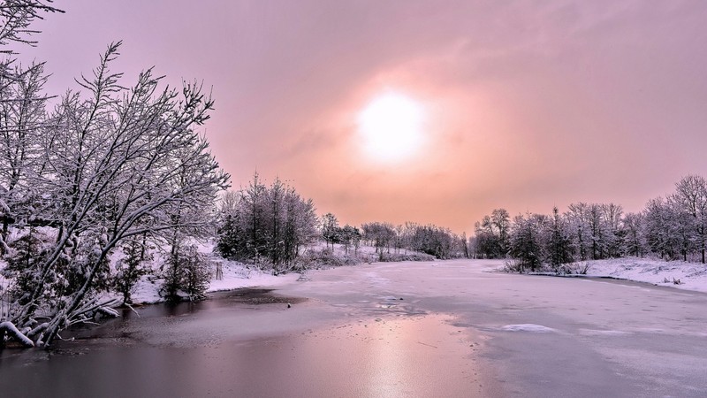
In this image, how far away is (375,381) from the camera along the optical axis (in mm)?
5750

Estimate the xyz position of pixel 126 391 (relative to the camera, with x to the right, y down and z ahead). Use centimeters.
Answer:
(-342, 290, 543)

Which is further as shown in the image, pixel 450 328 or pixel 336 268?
pixel 336 268

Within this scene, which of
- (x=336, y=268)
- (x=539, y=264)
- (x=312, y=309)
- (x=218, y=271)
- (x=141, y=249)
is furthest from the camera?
(x=336, y=268)

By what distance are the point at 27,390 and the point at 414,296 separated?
46.2 ft

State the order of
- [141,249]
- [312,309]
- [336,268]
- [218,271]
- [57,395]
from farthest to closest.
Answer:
1. [336,268]
2. [218,271]
3. [141,249]
4. [312,309]
5. [57,395]

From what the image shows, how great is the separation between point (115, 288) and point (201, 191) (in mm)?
9308

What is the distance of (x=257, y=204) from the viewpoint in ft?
131

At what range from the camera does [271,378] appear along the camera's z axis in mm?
5922

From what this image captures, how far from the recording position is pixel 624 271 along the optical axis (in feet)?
102

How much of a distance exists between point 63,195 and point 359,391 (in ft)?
27.9

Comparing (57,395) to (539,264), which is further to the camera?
(539,264)

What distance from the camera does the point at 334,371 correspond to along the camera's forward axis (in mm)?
6250

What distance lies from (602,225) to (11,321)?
233 feet

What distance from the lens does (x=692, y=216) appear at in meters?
38.8

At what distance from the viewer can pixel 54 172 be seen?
960 cm

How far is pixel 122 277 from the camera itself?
579 inches

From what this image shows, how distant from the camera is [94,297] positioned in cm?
1172

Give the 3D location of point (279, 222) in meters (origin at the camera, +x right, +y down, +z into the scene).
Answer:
(-7.94, 2.52, 38.72)

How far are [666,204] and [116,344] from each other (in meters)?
59.0

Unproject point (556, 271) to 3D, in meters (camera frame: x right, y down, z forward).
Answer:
(20.24, 7.28, 35.91)

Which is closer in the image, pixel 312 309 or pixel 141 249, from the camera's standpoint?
pixel 312 309

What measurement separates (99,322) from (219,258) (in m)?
17.6
